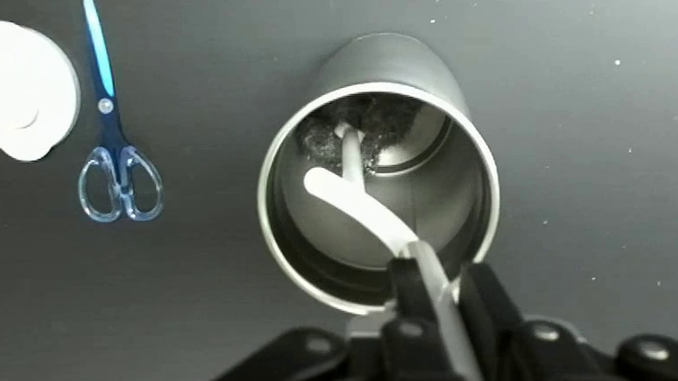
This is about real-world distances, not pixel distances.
| the point at (479, 22) to the point at (579, 103) dist | 8.5 cm. |
| the white lid at pixel (17, 91) / the point at (390, 24) distance | 25.9 cm. |
| viewer distance to the white lid at pixel (17, 91) | 45.1 cm. |
| measured depth of the point at (479, 22) | 42.8 cm. |
| more remote of the point at (390, 24) and the point at (308, 353) | The point at (390, 24). |
